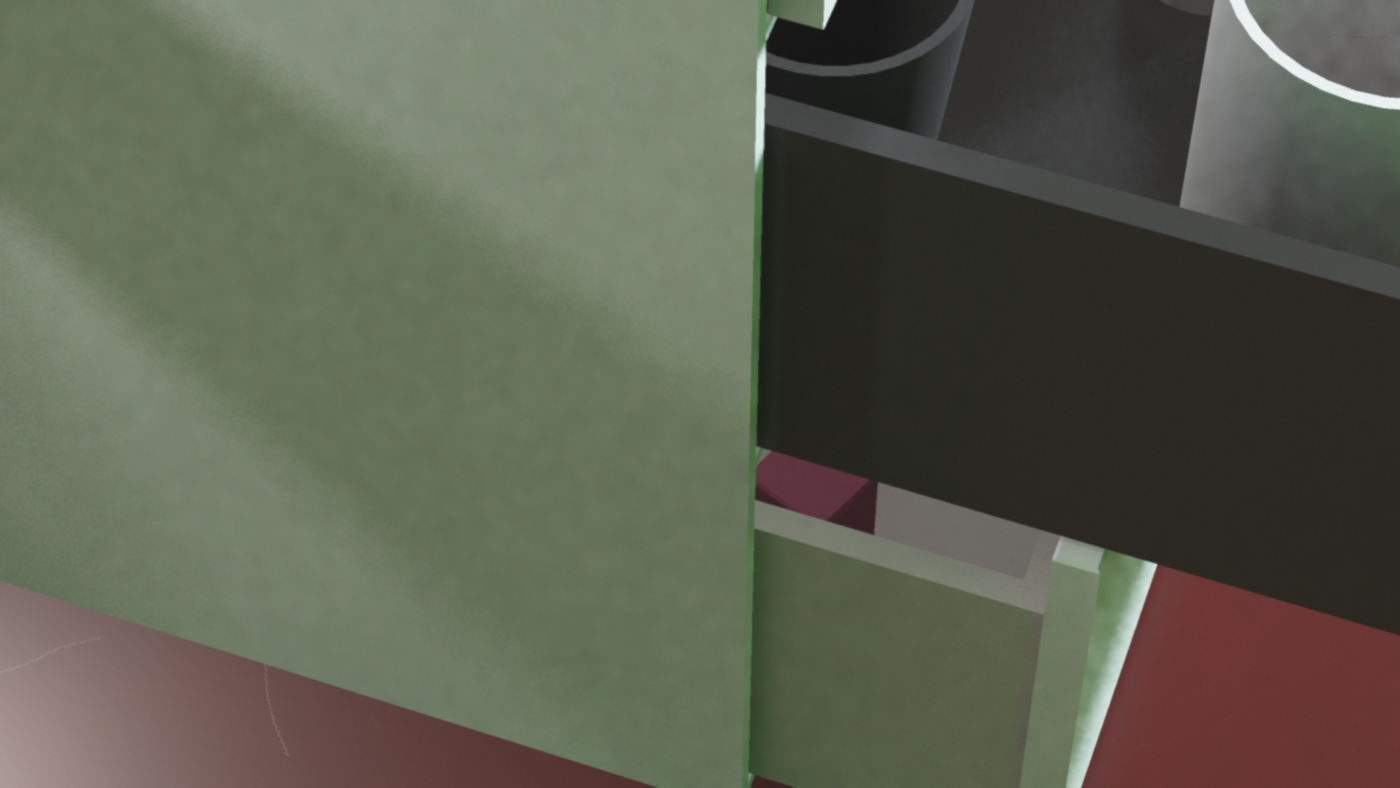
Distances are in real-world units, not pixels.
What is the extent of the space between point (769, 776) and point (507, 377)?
0.182m

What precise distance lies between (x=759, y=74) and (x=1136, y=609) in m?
0.311

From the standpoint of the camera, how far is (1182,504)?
34.26 inches

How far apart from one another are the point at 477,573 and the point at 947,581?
130mm

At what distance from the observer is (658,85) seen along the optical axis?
2.620 ft

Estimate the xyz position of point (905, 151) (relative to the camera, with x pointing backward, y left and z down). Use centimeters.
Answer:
(-80.8, -4.4, -5.2)

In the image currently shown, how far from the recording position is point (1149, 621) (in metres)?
1.075

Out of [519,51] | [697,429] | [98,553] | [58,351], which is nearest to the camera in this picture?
[519,51]

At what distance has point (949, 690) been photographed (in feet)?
3.183

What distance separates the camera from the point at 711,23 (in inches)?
30.57

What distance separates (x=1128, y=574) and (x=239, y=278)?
0.245 meters

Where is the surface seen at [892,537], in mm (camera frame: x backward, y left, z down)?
(-1082, -55, 41)

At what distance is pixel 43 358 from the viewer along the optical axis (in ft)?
3.202

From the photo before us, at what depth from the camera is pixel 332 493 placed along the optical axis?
979 millimetres

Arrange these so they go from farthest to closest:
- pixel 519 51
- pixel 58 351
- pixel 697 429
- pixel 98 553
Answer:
pixel 98 553 > pixel 58 351 > pixel 697 429 > pixel 519 51

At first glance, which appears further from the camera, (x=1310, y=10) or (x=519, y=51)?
(x=1310, y=10)

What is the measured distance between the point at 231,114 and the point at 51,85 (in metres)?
0.047

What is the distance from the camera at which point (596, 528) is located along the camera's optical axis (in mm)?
948

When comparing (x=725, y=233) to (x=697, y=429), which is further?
(x=697, y=429)

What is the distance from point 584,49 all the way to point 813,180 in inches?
2.39

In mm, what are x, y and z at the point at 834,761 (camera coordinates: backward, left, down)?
(-1019, -36, 99)

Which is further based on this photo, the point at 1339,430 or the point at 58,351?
the point at 58,351

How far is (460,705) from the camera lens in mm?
1046
